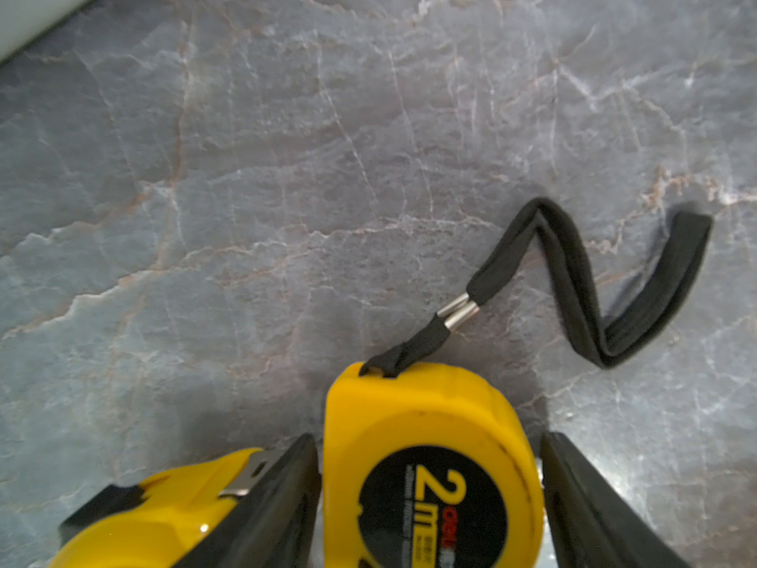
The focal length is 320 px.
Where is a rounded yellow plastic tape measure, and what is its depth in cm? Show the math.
Pixel: (432, 486)
Endpoints: (323, 465), (535, 465)
Size in pixels = 535 − 323 = 212 px
True size ≈ 5.0 cm
Distance = focal length × true size / size in pixels = 320 × 5.0 / 212 = 7.5 cm
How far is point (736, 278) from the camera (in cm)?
9.0
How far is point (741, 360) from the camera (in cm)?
9.2
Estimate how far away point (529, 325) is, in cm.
9.4
